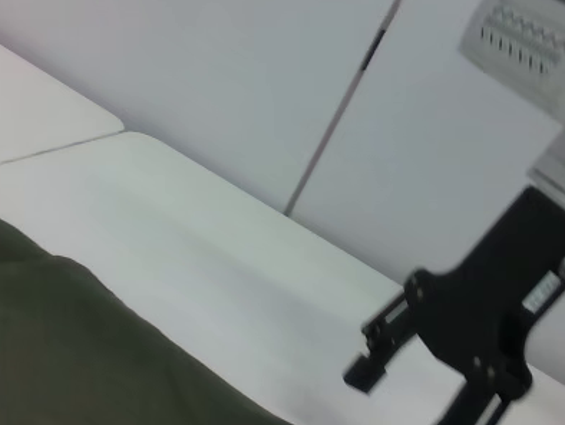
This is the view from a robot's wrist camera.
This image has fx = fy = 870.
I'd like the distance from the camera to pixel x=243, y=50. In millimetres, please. roughly 854 millimetres
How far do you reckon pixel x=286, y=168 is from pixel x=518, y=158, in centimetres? roughly 22.0 centimetres
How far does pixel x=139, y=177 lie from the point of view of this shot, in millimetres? roughly 782 millimetres
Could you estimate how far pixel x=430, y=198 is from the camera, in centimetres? roughly 83.9 centimetres
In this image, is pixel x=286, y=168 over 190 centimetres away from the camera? no
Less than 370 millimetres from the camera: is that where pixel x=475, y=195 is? no
